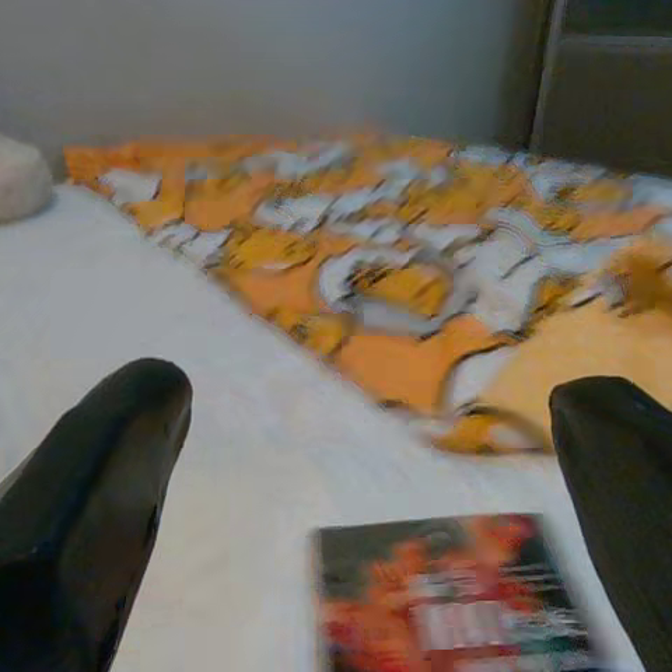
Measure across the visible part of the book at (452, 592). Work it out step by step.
True span ≈ 13.6 cm
Opposite edges: (317, 592), (567, 592)
Span in pixels = 567 - 317 = 250 px
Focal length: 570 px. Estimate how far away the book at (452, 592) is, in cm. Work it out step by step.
Depth = focal length × true span / span in pixels = 570 × 13.6 / 250 = 31.0 cm
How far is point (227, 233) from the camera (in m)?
0.776
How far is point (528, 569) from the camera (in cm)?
31.7
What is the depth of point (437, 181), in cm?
97.2
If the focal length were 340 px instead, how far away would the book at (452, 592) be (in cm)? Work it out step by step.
Depth = focal length × true span / span in pixels = 340 × 13.6 / 250 = 18.5 cm
